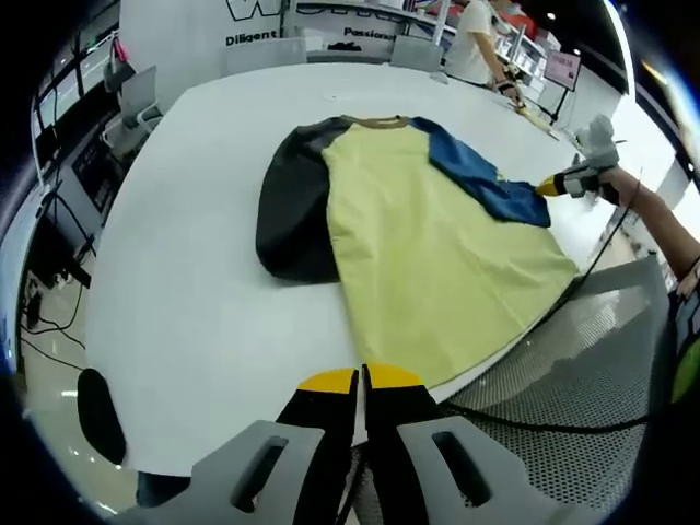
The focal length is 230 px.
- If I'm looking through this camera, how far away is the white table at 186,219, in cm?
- I'd estimate 22.3cm.
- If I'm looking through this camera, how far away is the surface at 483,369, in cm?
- I'd estimate 17.0cm.
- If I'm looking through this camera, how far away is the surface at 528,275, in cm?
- I'd estimate 23.1cm.
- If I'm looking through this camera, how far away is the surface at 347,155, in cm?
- I'd estimate 29.1cm.
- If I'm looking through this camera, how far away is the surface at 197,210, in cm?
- I'd estimate 23.1cm.
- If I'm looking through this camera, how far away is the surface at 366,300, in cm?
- I'd estimate 18.8cm.
